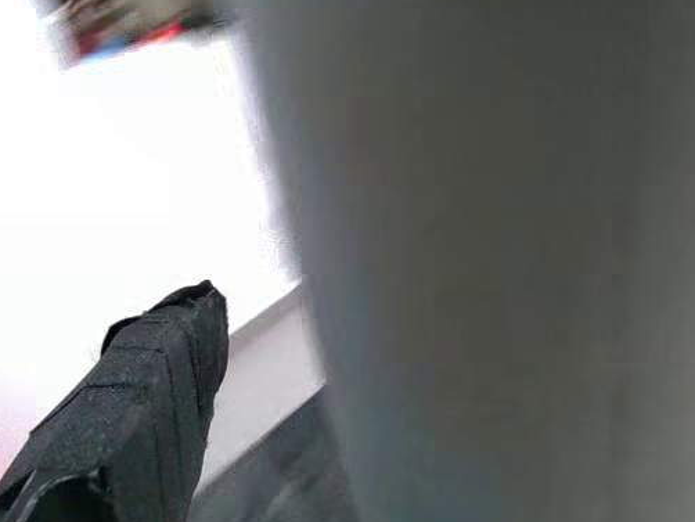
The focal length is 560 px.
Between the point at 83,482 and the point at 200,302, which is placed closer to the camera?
the point at 83,482

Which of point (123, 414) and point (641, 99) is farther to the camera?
point (123, 414)

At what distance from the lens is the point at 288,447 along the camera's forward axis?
0.882 feet

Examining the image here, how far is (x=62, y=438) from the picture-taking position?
0.06 m

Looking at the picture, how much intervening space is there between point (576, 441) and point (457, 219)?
26 millimetres

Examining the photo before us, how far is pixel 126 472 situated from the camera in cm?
6.2

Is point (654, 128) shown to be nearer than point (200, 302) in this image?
Yes

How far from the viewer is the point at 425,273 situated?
0.152 feet

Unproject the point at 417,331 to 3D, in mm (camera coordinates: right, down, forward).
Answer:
(6, 6, 50)

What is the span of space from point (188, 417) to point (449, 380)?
4.3 cm

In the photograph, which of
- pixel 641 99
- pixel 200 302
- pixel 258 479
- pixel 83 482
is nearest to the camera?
pixel 641 99

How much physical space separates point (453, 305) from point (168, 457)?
4.5cm

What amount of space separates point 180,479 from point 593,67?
0.07 m

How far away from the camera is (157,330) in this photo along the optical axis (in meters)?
0.08

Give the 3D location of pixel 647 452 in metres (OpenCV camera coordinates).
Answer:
(0.029, 0.018, 0.053)

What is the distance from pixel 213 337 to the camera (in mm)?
94

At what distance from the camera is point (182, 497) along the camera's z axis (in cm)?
7.5

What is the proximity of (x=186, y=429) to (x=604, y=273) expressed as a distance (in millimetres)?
59

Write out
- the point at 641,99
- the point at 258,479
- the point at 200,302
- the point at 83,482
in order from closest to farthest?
the point at 641,99, the point at 83,482, the point at 200,302, the point at 258,479

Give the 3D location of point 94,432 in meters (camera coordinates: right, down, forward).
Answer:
(-0.028, 0.019, 0.063)

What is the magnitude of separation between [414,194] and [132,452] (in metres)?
0.04

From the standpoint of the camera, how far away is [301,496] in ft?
0.79

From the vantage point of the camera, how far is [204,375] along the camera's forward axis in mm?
87
